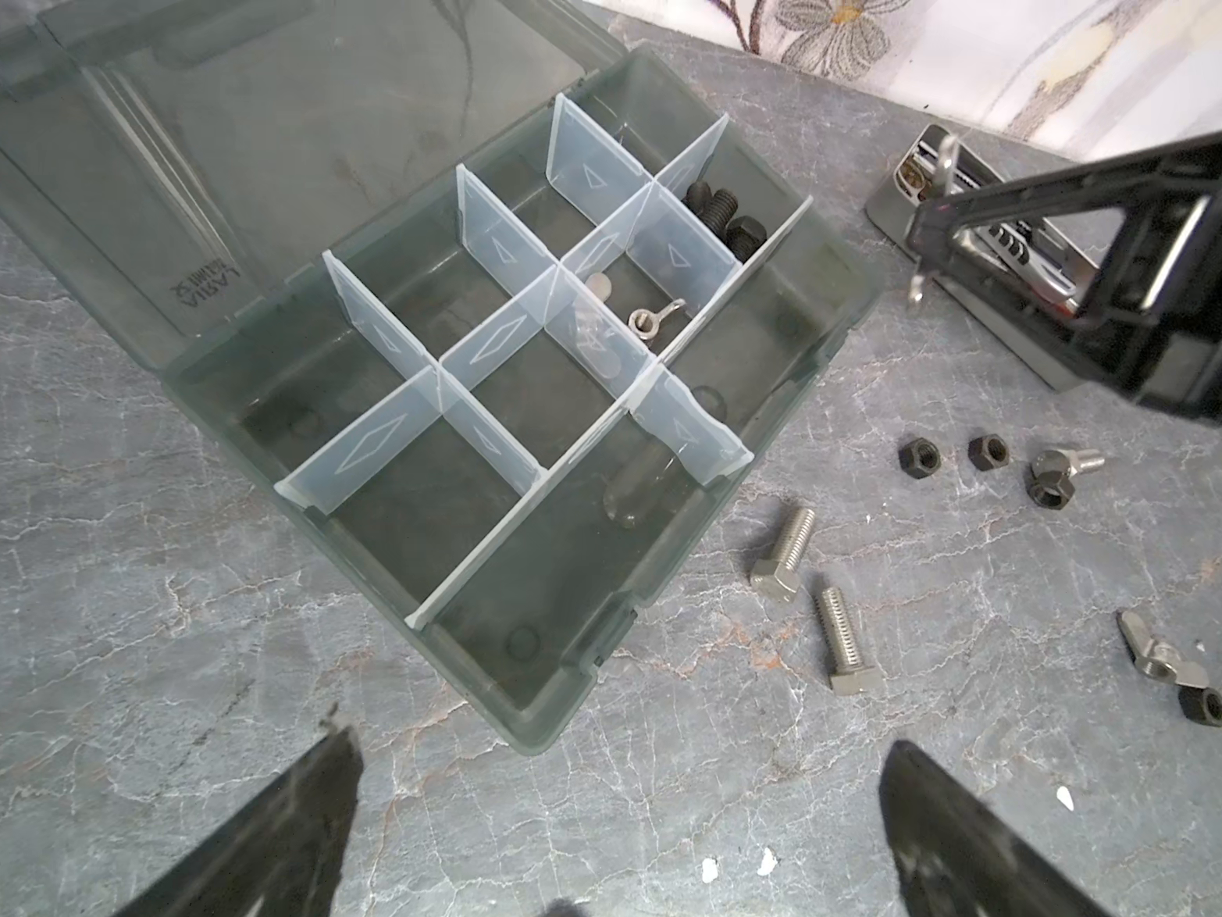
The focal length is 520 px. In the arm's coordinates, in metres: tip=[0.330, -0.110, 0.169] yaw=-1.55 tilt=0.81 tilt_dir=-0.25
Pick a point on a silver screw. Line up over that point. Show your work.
Silver screw: pixel (775, 580)
Where the gripper would land: (521, 692)
Gap right in the image ≈ 0.123 m
Gap up in the image ≈ 0.047 m
Image right, in the arm's axes = (cos(yaw), sin(yaw)) = (cos(-1.55), sin(-1.55)) = (0.021, -1.000)
Image up, in the arm's axes = (-sin(yaw), cos(yaw)) = (1.000, 0.021)
Move = gap right * image right + gap up * image up = 0.123 * (0.021, -1.000) + 0.047 * (1.000, 0.021) = (0.050, -0.122) m
Goal = tip + move = (0.330, -0.110) + (0.050, -0.122) = (0.380, -0.232) m
Length of the move = sqrt(0.050^2 + (-0.122)^2) = 0.132 m
Lined up to begin with (within 0.02 m)? 0.132 >= 0.02, so no
